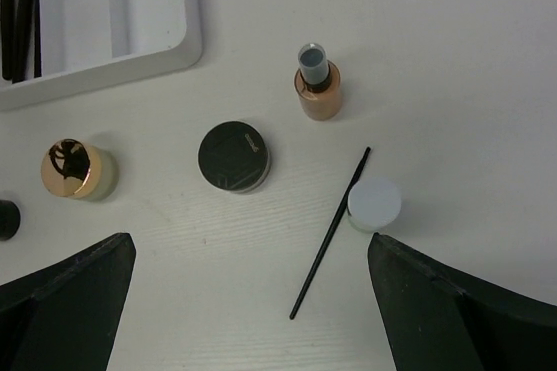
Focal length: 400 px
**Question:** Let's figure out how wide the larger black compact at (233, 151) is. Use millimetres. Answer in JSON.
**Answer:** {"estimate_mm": 62}

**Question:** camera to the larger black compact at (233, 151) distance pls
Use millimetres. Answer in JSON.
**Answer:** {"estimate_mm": 348}

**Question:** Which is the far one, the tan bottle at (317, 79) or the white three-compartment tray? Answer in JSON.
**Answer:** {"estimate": "white three-compartment tray"}

